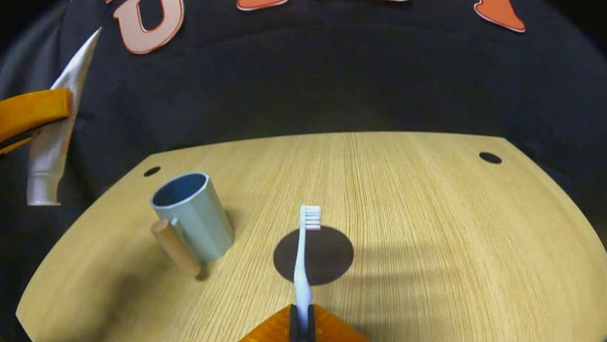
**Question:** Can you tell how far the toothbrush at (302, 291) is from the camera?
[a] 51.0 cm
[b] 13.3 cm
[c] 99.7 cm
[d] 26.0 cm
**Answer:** b

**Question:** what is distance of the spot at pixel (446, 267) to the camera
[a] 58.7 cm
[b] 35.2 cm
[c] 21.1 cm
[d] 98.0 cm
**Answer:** c

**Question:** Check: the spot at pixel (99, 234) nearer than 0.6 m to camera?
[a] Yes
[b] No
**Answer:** a

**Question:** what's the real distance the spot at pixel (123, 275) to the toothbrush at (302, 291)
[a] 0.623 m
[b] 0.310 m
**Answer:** b

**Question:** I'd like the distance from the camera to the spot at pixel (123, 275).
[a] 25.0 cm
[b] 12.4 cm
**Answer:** a

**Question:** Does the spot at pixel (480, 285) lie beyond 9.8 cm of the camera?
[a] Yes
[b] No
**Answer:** a

